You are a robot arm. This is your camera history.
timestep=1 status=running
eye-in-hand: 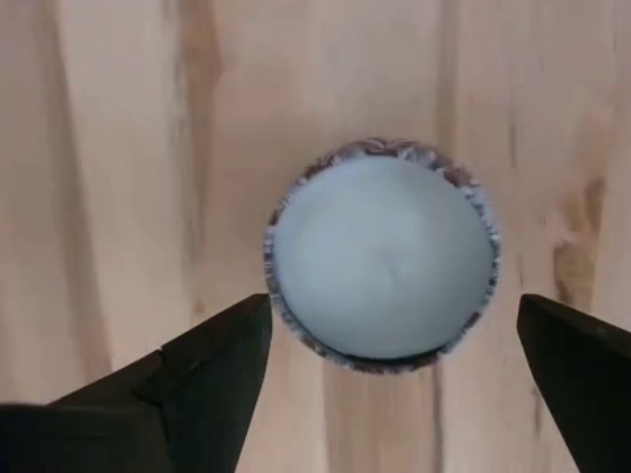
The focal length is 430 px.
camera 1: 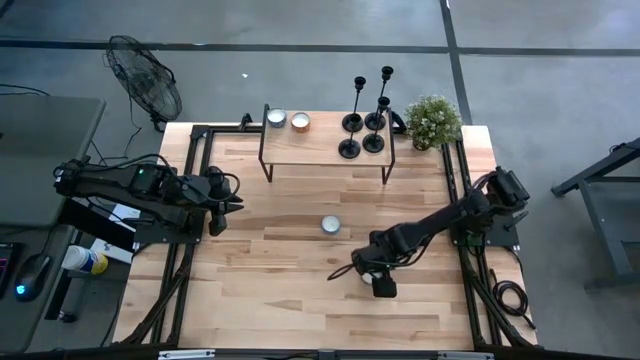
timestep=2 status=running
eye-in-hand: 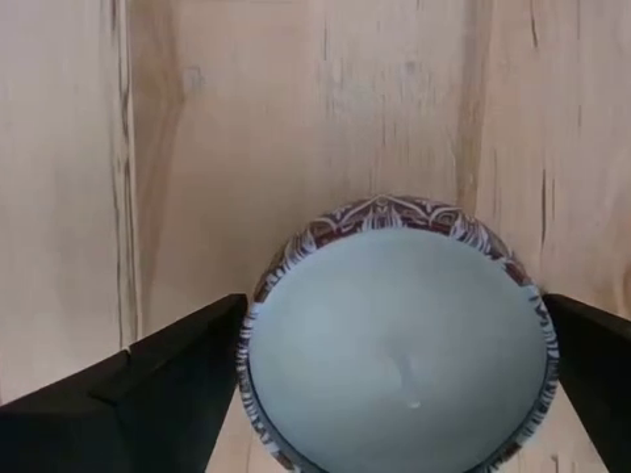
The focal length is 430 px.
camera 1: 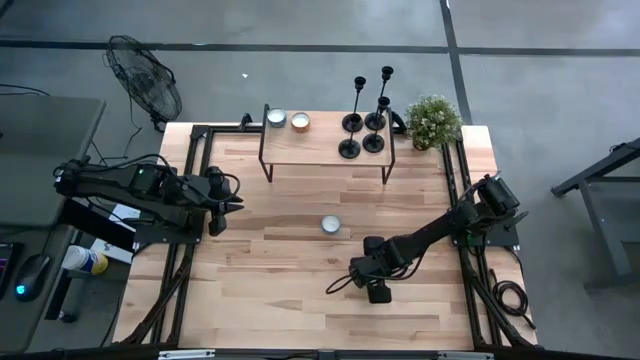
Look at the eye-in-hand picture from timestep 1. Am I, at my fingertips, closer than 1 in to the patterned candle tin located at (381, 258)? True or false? true
